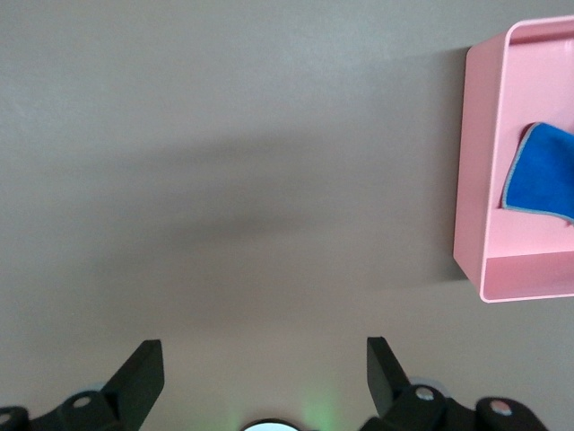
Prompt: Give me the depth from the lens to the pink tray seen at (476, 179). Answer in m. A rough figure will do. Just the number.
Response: 0.43

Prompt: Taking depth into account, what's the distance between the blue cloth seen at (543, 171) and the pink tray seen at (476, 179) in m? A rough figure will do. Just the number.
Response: 0.12

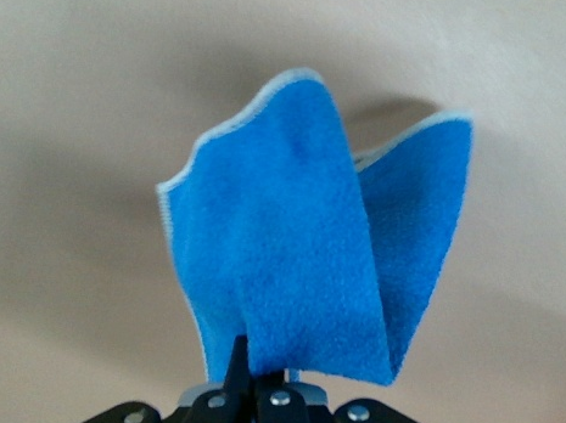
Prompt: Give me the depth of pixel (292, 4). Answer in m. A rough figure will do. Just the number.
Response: 0.25

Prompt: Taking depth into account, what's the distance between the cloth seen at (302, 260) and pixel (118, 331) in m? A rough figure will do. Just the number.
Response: 0.25

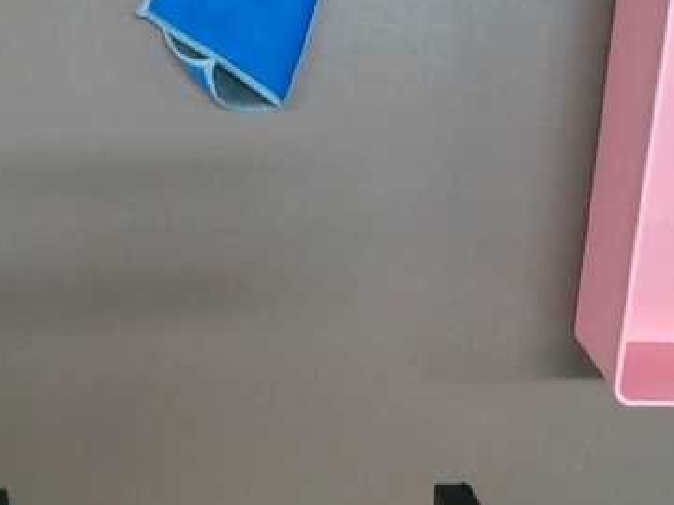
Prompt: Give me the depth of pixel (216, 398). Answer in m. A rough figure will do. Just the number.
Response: 0.64

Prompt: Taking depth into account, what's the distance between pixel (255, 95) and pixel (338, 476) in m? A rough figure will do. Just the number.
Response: 0.35

